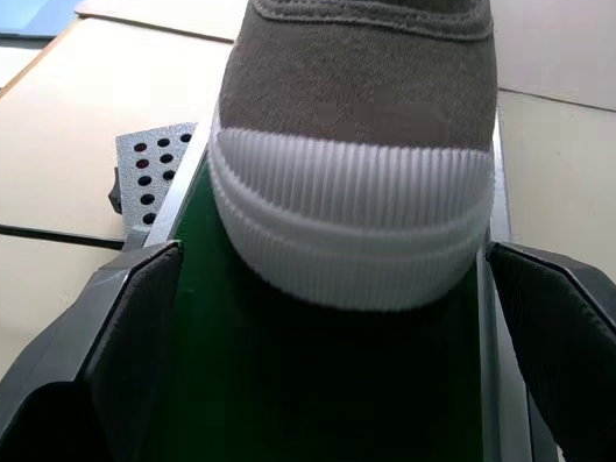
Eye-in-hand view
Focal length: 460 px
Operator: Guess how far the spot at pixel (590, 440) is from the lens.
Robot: about 6.7 cm
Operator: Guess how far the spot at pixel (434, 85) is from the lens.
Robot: about 8.5 cm
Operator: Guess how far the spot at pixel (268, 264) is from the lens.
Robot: about 9.6 cm
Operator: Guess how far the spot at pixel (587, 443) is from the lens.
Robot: about 6.8 cm
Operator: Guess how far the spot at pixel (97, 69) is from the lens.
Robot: about 27.1 cm
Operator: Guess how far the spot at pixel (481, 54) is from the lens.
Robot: about 8.9 cm
